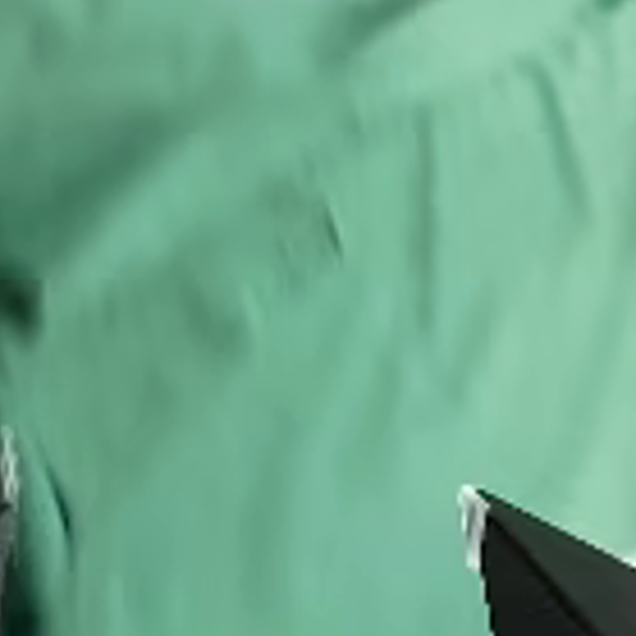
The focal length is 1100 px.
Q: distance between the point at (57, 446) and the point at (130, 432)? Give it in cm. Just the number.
3.3
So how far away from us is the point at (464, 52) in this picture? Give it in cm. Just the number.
51.5
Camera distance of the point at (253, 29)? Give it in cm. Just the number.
40.0
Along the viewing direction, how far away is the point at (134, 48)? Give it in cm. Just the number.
35.7
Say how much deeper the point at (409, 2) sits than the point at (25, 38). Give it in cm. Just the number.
15.2
